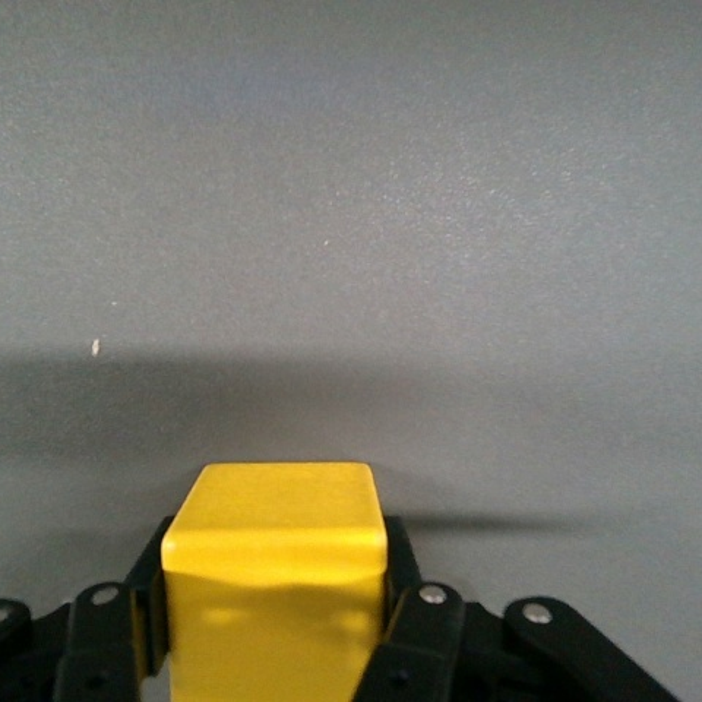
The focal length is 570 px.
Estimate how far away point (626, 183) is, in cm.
15.8
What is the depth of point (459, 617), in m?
0.11
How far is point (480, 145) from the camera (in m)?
0.16
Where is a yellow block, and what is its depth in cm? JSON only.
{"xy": [272, 549], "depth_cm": 12.1}
